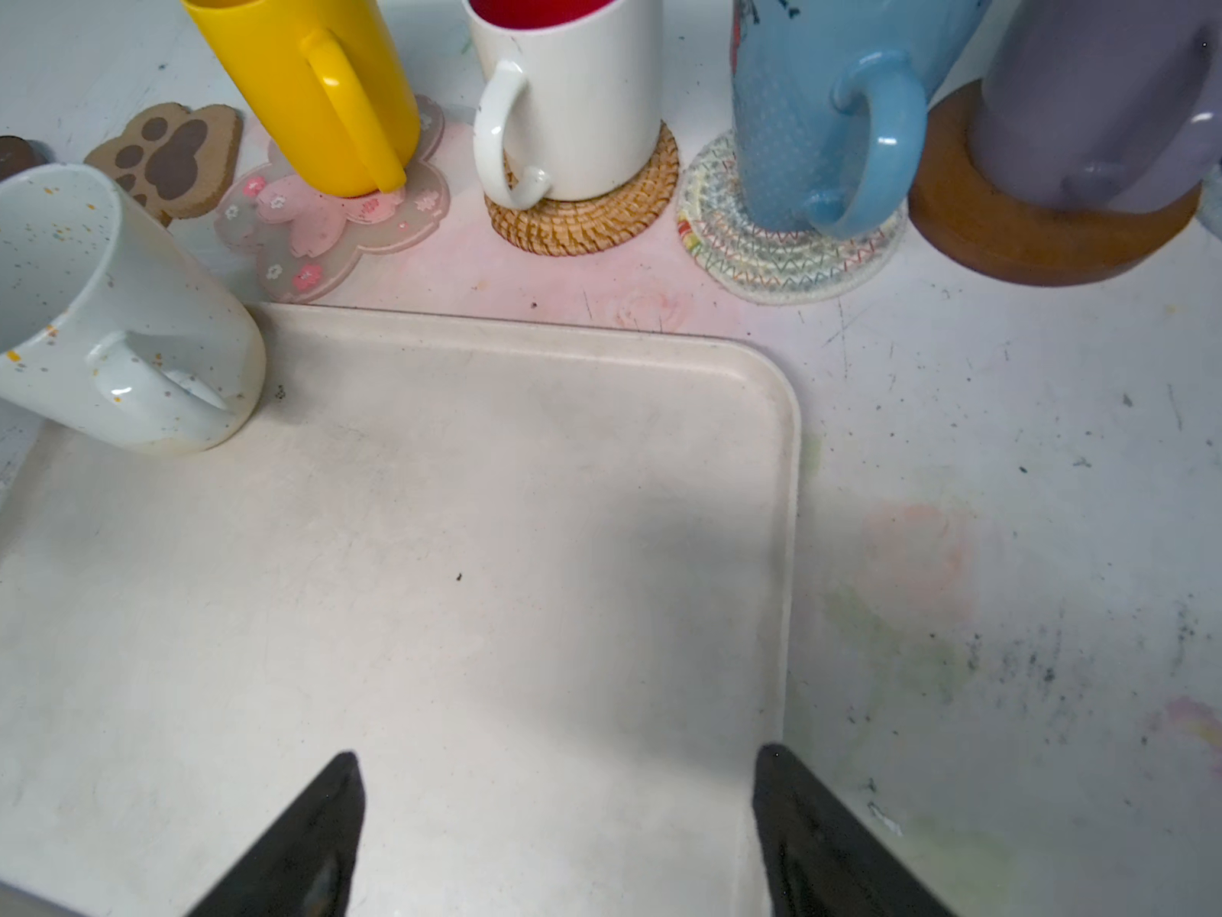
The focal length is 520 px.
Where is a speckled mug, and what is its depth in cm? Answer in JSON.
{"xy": [84, 318], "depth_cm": 18.4}
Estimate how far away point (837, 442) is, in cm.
21.6
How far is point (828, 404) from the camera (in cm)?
22.2
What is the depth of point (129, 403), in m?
0.208
